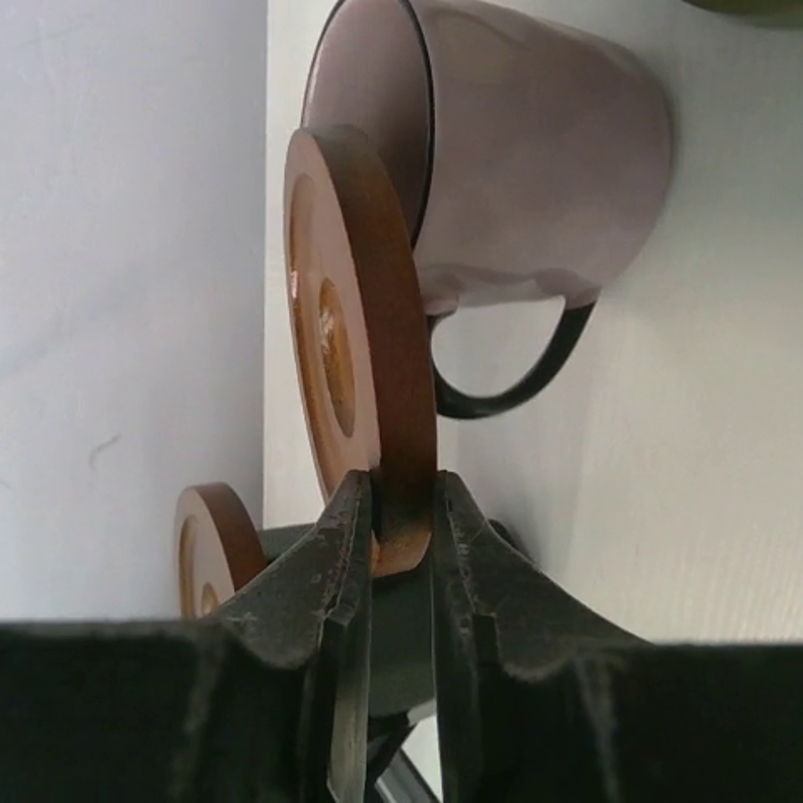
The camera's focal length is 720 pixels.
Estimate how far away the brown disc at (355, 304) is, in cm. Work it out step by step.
True span ≈ 9.0 cm
Endpoints: (330, 128), (394, 572)
Apparent span = √((394 − 330)² + (572 − 128)²) = 449 px
Distance from the camera = focal length × true span / apparent span = 720 × 9.0 / 449 = 14.4 cm
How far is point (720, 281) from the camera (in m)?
0.20
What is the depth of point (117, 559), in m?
0.64
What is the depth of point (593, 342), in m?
0.25
